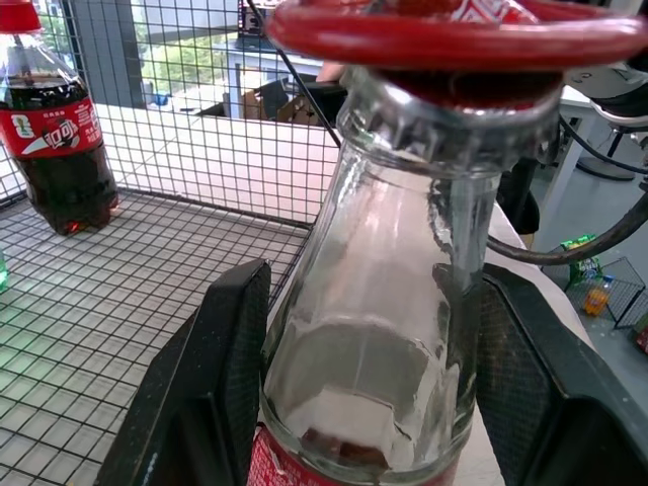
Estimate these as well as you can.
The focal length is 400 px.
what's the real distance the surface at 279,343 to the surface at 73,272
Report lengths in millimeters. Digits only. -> 259
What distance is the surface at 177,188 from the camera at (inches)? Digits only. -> 15.3
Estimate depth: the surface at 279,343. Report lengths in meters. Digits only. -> 0.081
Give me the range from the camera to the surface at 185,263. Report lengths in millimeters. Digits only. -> 297
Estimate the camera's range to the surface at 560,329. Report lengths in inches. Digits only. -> 2.6
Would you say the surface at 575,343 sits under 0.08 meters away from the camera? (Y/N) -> Y.
